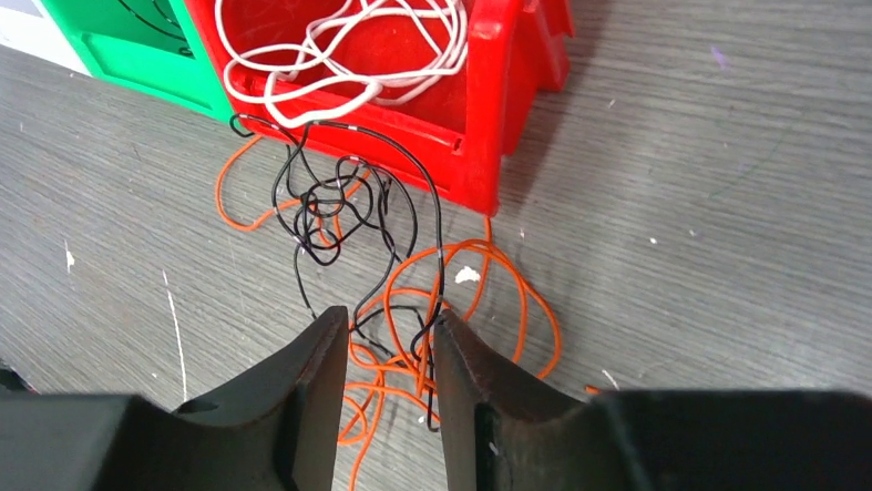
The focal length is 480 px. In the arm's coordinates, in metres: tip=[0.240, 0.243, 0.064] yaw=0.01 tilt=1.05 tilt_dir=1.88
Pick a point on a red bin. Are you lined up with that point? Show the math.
Red bin: pixel (378, 49)
Spot straight below the gripper: (449, 315)
Error right in the image ≈ -0.026 m
Error up in the image ≈ 0.116 m
Image right, in the arm's axes = (cos(yaw), sin(yaw)) = (cos(0.01), sin(0.01)) = (1.000, 0.010)
Image up, in the arm's axes = (-sin(yaw), cos(yaw)) = (-0.010, 1.000)
Move = error right × image right + error up × image up = -0.026 × (1.000, 0.010) + 0.116 × (-0.010, 1.000) = (-0.027, 0.116) m
New position = tip + move = (0.240, 0.243) + (-0.027, 0.116) = (0.213, 0.359) m
Length of the move = √((-0.027)² + 0.116²) = 0.119 m
Lined up (within 0.02 m)? 0.119 ≥ 0.02, so no
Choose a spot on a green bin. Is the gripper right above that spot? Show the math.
Green bin: pixel (150, 60)
Spot straight below the gripper: (449, 315)
Error right in the image ≈ -0.129 m
Error up in the image ≈ 0.120 m
Image right, in the arm's axes = (cos(yaw), sin(yaw)) = (cos(0.01), sin(0.01)) = (1.000, 0.010)
Image up, in the arm's axes = (-sin(yaw), cos(yaw)) = (-0.010, 1.000)
Move = error right × image right + error up × image up = -0.129 × (1.000, 0.010) + 0.120 × (-0.010, 1.000) = (-0.130, 0.119) m
New position = tip + move = (0.240, 0.243) + (-0.130, 0.119) = (0.110, 0.362) m
Length of the move = √((-0.130)² + 0.119²) = 0.176 m
Lined up (within 0.02 m)? 0.176 ≥ 0.02, so no
